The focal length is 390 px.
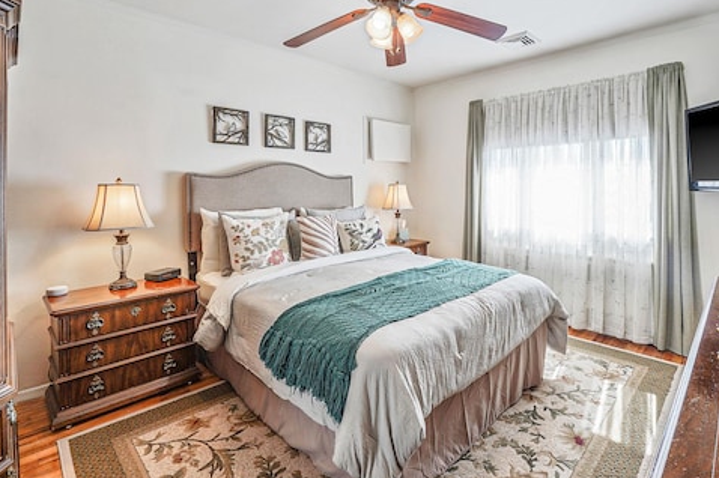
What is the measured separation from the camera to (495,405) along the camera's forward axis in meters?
2.26

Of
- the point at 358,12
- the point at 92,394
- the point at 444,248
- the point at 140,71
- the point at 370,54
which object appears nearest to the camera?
the point at 358,12

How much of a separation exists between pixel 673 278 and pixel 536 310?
4.90ft

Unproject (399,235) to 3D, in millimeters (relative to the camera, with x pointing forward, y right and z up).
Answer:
(4484, 489, 55)

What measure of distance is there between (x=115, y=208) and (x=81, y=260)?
54 cm

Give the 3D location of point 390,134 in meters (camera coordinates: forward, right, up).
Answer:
(4.63, 0.40, 1.28)

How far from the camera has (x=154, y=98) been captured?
10.2ft

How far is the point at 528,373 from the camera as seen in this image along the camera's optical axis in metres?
2.52

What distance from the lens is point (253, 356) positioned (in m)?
2.32

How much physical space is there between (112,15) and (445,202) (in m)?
3.54

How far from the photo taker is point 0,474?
4.02 ft

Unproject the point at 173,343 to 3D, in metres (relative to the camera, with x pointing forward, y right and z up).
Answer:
(2.82, -1.22, -0.69)

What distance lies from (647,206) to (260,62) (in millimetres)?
3644

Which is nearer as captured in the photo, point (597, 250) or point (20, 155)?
point (20, 155)

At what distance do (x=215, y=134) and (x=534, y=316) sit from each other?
2875mm

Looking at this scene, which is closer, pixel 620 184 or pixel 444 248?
pixel 620 184

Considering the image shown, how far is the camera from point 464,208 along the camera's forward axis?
14.7 feet

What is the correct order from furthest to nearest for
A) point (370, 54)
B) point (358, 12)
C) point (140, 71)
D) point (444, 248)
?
point (444, 248) > point (370, 54) > point (140, 71) > point (358, 12)

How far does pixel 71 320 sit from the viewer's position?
2460 millimetres

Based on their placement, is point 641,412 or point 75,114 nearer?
point 641,412

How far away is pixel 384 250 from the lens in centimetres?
362

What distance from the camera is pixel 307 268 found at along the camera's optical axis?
2973 mm

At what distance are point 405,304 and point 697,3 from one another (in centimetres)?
298
